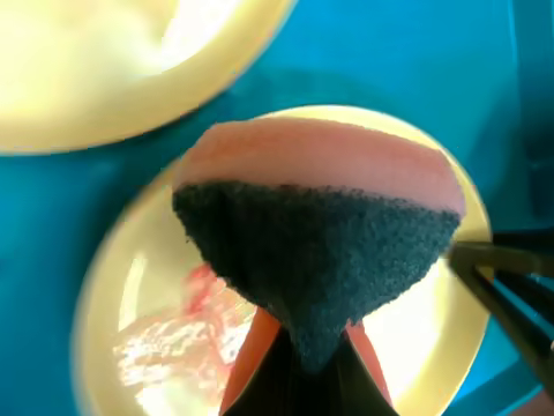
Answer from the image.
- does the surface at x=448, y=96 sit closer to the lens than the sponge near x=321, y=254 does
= no
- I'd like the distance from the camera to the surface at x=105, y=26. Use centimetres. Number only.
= 13.3
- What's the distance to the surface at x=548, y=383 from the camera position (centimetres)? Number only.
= 14.3
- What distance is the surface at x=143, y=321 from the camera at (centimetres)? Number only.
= 15.9
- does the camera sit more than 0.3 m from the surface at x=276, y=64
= no
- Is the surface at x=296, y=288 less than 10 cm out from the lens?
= yes
